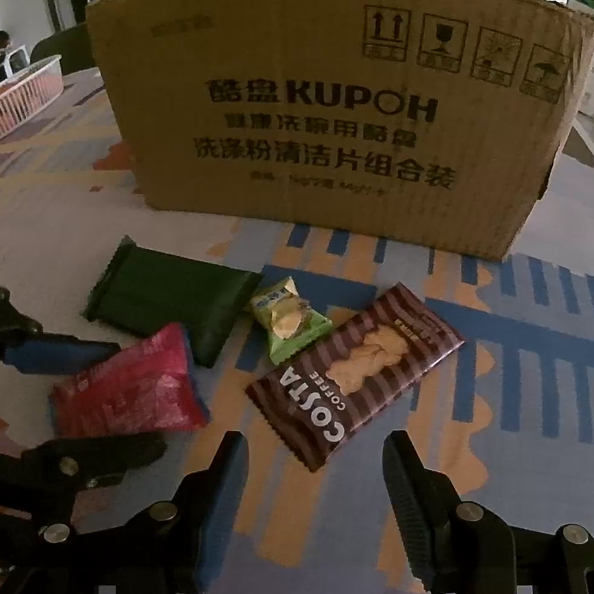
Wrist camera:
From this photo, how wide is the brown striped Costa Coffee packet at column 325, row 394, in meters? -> Around 0.040 meters.
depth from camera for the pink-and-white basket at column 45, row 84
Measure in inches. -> Around 15.2 inches.
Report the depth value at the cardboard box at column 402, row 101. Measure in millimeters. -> Around 130 millimeters.
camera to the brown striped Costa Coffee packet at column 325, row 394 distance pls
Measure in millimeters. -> Around 152 millimeters.
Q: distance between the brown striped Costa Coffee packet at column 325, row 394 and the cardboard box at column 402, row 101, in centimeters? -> Around 12.7 centimeters.
